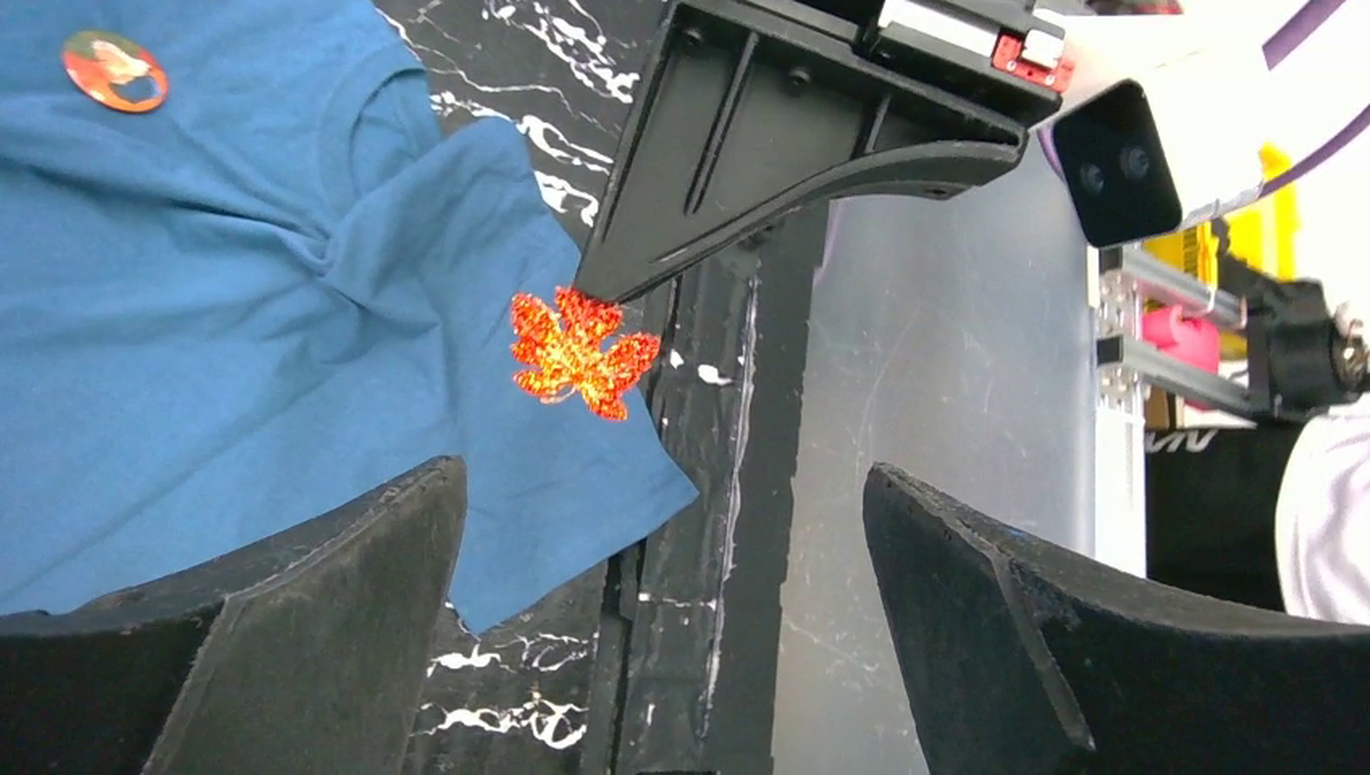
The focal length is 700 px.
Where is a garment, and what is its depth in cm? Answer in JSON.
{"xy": [273, 251], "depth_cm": 37.1}
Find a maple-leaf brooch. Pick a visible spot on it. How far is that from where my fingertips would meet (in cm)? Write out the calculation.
Where the fingertips would meet: pixel (661, 477), depth ≈ 14.9 cm
Maple-leaf brooch: pixel (563, 338), depth ≈ 20.4 cm
Forward = object depth - fingertip depth = 20.4 - 14.9 = 5.5 cm
Right of the fingertips ≈ -3.0 cm
Down from the fingertips ≈ -3.4 cm
Total distance = √(forward² + right² + down²) = √(5.5² + (-3.0)² + (-3.4)²) = 7.1 cm
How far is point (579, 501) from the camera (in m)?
0.46
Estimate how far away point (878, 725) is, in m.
0.55
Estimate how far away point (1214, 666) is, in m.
0.05
